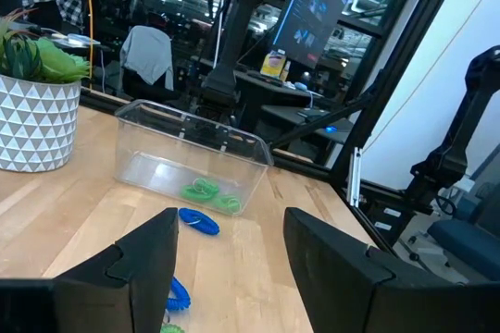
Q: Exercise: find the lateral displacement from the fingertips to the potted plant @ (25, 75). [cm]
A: Around 23.0 centimetres to the left.
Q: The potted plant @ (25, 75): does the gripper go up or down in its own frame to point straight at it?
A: It's up in the gripper's frame.
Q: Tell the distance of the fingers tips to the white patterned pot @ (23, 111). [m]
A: Around 0.360 metres, I'd say.
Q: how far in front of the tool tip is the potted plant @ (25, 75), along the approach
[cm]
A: 28.0 centimetres in the pointing direction.
